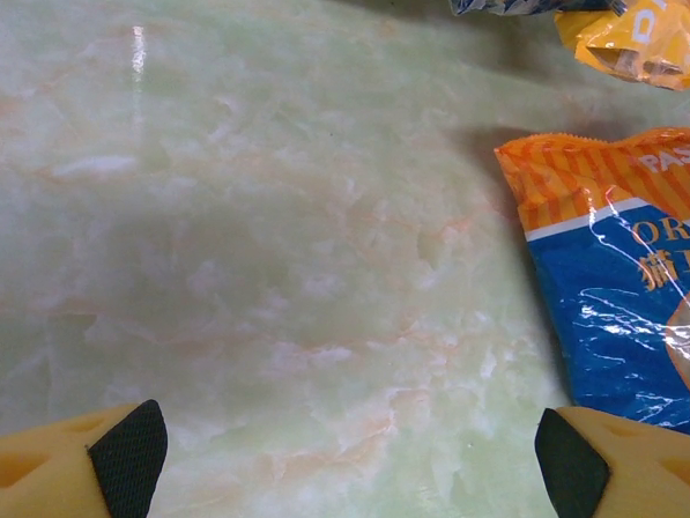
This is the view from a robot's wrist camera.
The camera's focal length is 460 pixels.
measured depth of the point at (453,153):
26 centimetres.
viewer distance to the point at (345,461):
19 centimetres.
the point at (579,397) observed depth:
23 centimetres.
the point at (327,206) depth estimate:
22 centimetres.
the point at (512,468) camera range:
22 centimetres.
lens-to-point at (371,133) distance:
24 centimetres.
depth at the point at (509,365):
23 centimetres.
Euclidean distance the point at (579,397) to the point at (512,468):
5 centimetres.
